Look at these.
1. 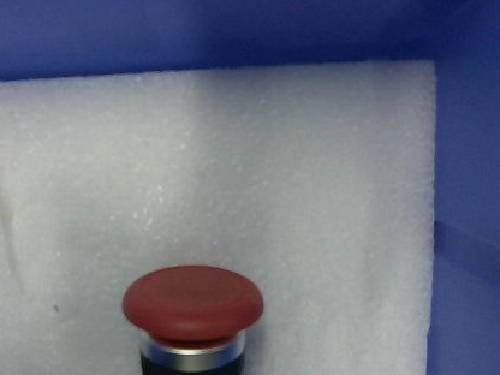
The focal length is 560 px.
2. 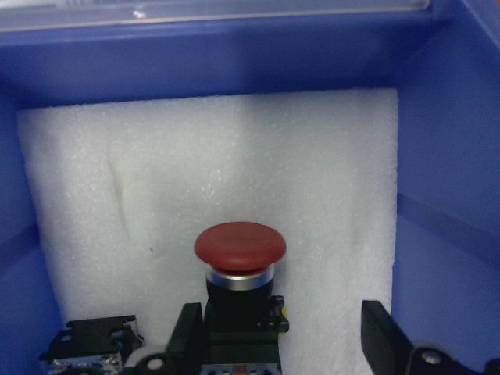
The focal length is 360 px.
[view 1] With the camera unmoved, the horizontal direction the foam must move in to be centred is right.
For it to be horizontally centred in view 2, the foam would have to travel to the right.
